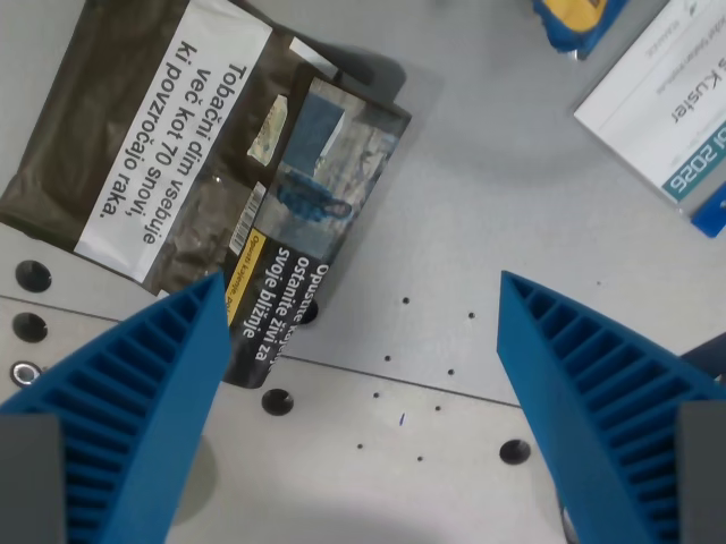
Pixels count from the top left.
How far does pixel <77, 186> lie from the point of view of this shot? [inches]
13 in

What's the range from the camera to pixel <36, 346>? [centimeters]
37 cm

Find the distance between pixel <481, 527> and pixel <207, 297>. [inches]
13 in

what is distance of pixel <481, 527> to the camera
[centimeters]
43 cm

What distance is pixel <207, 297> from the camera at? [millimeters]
141 mm

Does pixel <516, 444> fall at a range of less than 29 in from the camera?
yes

